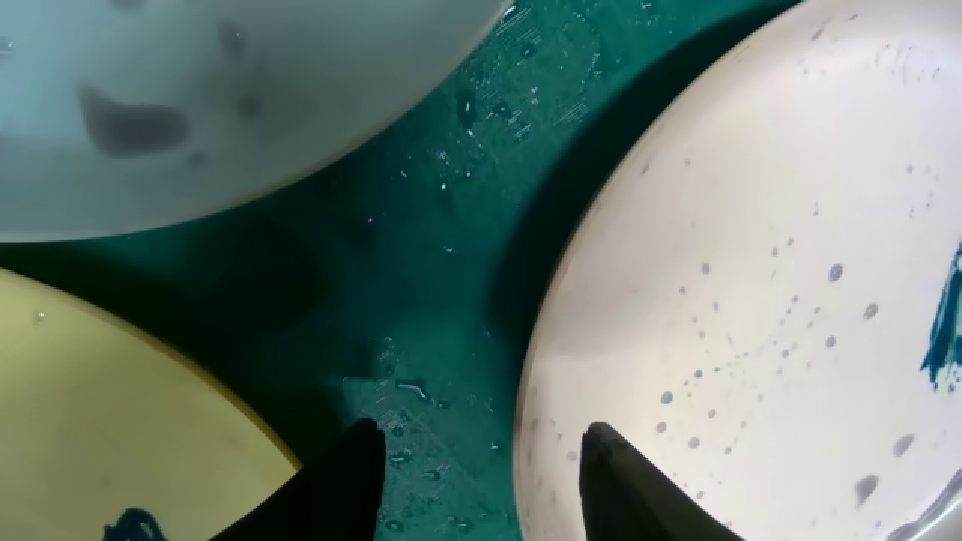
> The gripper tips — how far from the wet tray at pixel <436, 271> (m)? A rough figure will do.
0.04 m.
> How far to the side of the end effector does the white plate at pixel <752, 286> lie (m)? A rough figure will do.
0.07 m to the right.
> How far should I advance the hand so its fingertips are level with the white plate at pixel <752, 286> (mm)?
37 mm.
